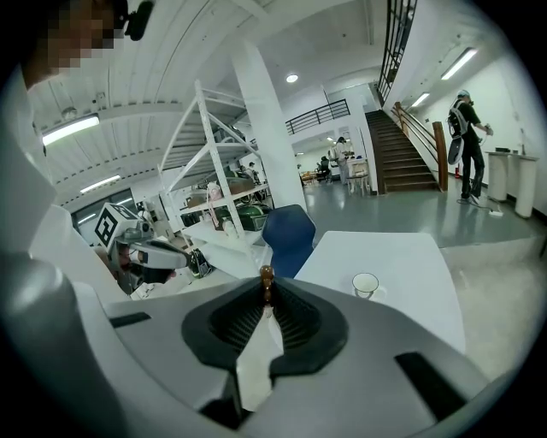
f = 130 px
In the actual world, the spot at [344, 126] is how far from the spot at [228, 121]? 580 cm
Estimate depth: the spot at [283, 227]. 110 cm
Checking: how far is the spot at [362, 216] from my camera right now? 176 cm
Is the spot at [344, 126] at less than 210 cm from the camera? No
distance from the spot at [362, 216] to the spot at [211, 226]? 241 cm
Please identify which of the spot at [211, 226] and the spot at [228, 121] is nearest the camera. The spot at [228, 121]
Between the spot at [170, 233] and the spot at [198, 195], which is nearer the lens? The spot at [198, 195]
